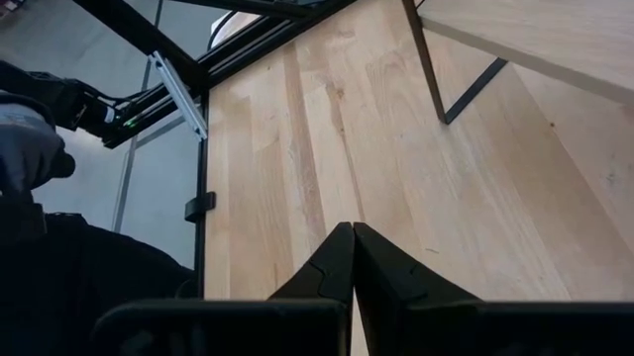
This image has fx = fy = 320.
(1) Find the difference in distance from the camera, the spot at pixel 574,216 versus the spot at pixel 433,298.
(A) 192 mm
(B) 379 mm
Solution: (A) 192 mm
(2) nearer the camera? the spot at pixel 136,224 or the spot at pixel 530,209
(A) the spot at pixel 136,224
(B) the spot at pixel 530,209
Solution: (B) the spot at pixel 530,209
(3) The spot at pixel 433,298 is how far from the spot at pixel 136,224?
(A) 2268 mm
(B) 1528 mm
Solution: (A) 2268 mm
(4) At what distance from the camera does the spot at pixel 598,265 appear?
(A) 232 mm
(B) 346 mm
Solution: (A) 232 mm
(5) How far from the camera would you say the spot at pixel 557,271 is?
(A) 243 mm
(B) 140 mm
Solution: (A) 243 mm
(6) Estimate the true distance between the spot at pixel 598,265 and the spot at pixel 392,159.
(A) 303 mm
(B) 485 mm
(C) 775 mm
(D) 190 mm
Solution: (D) 190 mm
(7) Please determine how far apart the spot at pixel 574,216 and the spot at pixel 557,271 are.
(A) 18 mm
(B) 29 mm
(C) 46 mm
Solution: (C) 46 mm
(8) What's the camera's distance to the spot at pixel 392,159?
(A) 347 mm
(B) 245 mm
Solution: (A) 347 mm
